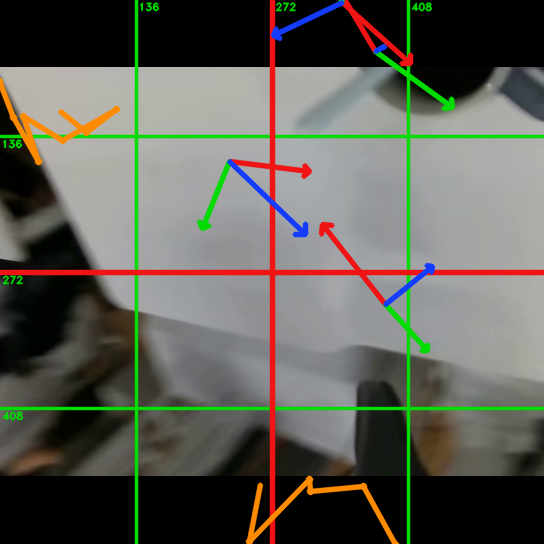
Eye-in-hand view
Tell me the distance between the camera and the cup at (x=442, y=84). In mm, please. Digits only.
281
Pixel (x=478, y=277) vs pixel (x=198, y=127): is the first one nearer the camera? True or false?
True.
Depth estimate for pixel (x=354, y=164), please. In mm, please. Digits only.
420
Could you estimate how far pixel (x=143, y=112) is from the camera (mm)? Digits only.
533
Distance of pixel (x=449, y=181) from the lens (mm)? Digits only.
383
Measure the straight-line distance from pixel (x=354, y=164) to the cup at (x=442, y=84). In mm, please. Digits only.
141
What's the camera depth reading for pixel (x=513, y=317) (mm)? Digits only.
414
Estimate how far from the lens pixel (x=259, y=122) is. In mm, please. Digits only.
453
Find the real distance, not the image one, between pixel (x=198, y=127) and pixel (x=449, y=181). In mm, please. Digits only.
242
